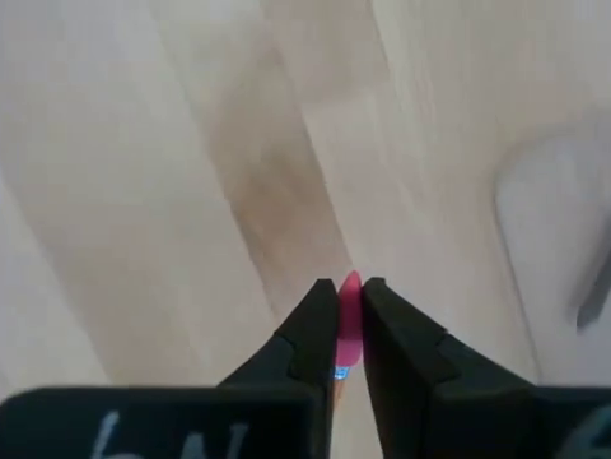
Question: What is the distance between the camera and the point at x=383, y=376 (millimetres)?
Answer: about 83 mm

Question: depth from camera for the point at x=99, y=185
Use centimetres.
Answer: about 19.8 cm

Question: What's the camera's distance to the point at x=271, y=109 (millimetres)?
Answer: about 199 mm

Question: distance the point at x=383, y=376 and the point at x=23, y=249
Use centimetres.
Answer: about 19.5 cm

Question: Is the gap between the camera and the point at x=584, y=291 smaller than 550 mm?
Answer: yep

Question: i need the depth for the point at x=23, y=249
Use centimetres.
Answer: about 20.2 cm

